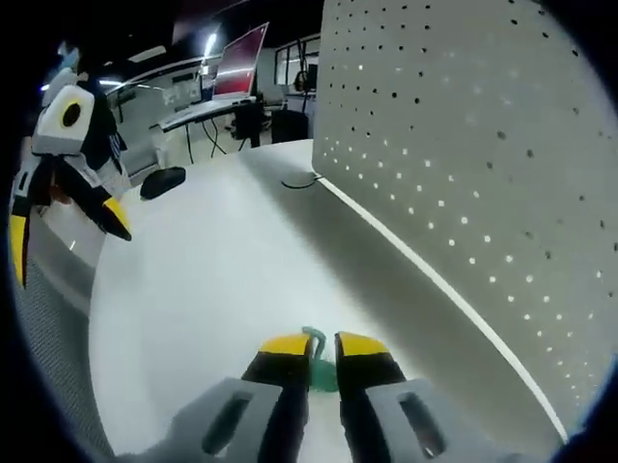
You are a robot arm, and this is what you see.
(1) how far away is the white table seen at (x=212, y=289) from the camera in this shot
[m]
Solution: 0.163 meters
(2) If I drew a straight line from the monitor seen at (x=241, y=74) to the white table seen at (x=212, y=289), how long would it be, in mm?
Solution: 594 millimeters
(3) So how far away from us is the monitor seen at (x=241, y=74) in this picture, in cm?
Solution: 41.9 centimeters
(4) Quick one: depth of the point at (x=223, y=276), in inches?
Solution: 6.9 inches
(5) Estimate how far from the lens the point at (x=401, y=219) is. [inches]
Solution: 8.0 inches
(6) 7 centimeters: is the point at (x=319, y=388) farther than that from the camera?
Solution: yes
